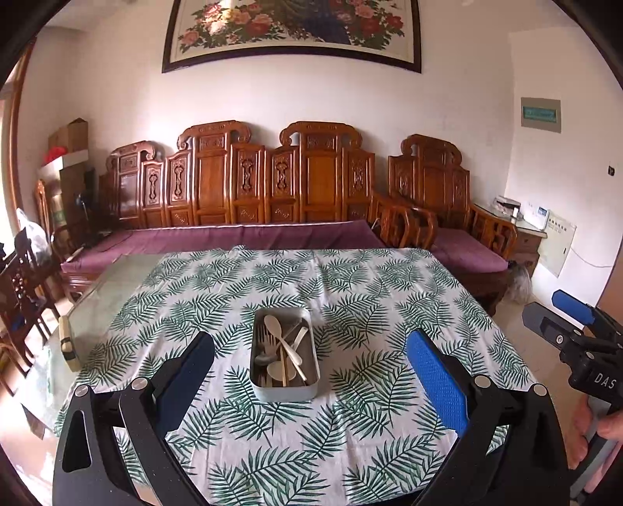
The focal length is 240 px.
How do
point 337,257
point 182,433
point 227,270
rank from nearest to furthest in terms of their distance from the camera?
point 182,433 < point 227,270 < point 337,257

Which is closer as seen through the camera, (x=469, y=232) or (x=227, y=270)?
(x=227, y=270)

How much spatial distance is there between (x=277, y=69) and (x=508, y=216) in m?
1.976

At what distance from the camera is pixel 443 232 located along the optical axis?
4.638ft

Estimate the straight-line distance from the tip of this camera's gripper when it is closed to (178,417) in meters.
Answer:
0.084

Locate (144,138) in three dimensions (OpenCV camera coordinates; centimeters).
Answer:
(-120.4, -91.4, 124.1)

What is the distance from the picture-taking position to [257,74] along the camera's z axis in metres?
1.156

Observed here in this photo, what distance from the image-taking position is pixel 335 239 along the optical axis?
1.260 meters

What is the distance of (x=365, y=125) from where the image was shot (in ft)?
4.468

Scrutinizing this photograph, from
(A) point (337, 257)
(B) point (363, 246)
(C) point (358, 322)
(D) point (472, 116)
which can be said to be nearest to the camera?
(C) point (358, 322)

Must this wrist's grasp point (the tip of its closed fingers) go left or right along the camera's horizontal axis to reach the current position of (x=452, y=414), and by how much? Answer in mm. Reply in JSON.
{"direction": "right", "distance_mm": 53}

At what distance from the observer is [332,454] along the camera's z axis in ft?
0.954

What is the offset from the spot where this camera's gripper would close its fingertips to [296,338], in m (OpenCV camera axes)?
(-0.030, 0.120, 0.361)

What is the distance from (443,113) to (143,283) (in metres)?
2.056

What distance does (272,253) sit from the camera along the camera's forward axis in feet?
2.857

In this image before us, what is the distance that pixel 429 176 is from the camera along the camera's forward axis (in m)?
1.460

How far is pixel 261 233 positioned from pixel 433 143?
1.331m

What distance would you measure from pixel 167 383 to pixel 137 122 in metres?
1.968

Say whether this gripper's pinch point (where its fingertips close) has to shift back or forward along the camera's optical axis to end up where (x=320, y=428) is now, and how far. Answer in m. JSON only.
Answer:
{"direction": "forward", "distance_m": 0.204}

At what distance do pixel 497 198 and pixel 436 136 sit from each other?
77.6 cm

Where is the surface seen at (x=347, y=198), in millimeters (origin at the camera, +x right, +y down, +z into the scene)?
(230, -426, 1478)

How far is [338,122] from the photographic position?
1349mm

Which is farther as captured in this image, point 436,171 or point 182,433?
point 436,171

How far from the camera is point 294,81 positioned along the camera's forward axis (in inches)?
47.43

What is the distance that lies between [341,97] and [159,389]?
1.672 meters

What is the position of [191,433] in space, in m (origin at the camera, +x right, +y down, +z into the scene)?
(-0.204, 0.288, 0.296)
